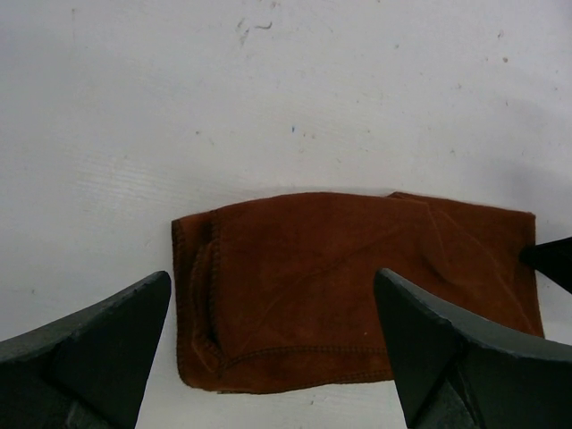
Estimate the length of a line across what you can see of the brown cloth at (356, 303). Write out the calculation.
Real size ≈ 15.1 cm
Edges: (348, 195), (363, 380)
Size in the image = √((363 − 348)² + (380 − 195)²) = 186 px
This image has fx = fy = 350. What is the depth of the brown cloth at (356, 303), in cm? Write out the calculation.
Depth = focal length × real size ÷ size in the image = 350 × 15.1 ÷ 186 = 28.4 cm
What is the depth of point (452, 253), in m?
0.30
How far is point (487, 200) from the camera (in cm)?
33.8
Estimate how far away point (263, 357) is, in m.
0.26
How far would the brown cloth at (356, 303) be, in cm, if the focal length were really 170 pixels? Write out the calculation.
Depth = focal length × real size ÷ size in the image = 170 × 15.1 ÷ 186 = 13.8 cm
